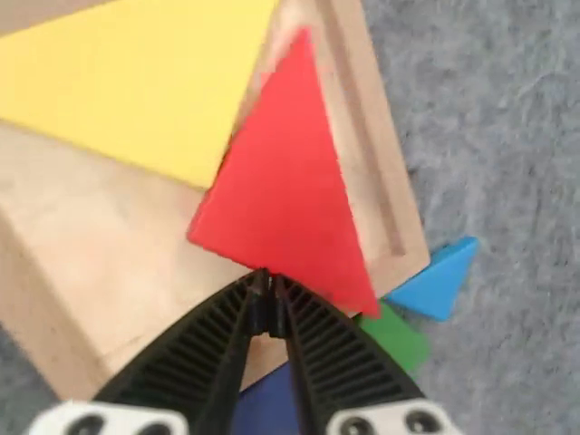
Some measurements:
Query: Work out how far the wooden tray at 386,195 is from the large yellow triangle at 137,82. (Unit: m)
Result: 0.087 meters
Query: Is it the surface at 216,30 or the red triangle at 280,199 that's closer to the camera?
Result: The surface at 216,30
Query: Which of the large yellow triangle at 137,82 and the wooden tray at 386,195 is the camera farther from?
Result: The wooden tray
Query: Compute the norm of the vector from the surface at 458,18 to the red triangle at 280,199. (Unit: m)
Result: 0.103 meters
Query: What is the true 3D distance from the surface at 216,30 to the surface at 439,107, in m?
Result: 0.096 meters
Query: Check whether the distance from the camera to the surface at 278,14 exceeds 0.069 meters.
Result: Yes
